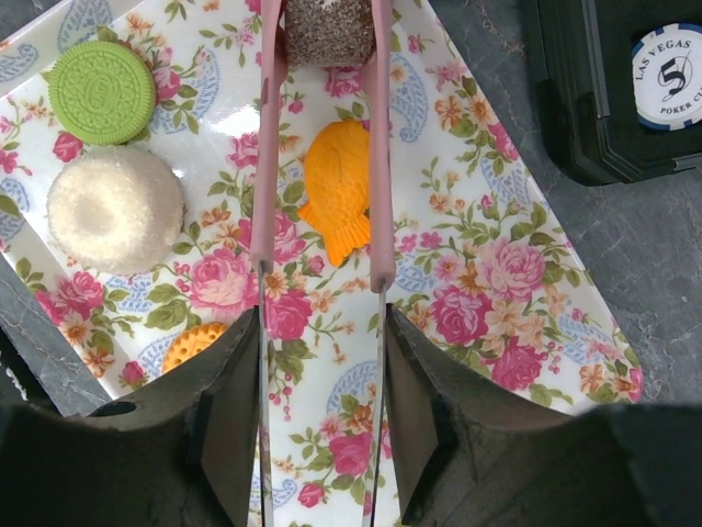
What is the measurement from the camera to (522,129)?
0.230m

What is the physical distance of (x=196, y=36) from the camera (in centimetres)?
20.8

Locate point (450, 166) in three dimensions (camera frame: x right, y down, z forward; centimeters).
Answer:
(4.7, -4.6, 22.6)

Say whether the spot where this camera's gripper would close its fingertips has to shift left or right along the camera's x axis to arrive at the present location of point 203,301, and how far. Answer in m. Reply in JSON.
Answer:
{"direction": "left", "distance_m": 0.061}

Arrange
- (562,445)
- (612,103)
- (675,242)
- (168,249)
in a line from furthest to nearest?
(675,242) > (168,249) > (612,103) > (562,445)

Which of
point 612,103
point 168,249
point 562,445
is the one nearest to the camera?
point 562,445

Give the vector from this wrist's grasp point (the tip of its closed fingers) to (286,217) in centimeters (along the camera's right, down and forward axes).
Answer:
(-2.1, -3.8, 7.1)

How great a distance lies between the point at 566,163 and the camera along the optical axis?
208 mm

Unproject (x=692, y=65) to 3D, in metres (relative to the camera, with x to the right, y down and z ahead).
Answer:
(0.132, -0.077, 0.189)

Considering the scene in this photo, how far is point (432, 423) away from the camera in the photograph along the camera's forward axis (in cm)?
7.2

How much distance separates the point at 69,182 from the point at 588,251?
9.41 inches

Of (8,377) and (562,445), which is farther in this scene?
(8,377)

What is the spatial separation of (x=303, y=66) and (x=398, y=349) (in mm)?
155

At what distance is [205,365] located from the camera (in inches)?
3.77

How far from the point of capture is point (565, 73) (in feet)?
0.645

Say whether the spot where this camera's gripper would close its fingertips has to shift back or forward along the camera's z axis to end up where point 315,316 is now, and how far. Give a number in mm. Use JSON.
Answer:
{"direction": "forward", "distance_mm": 77}

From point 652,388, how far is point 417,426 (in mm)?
226

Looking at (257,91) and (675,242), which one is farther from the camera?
(675,242)

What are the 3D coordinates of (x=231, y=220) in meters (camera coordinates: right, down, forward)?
(-0.055, -0.020, 0.217)

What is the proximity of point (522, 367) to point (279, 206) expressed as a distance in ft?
0.473

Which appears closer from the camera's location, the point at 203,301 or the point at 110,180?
the point at 110,180

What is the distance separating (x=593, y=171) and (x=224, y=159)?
0.158 meters

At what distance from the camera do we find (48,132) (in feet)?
0.676

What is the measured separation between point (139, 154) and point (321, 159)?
7.8 cm

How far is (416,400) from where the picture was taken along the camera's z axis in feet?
0.278

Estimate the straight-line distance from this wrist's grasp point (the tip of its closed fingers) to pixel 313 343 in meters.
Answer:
0.082

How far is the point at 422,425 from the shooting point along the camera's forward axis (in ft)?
0.257
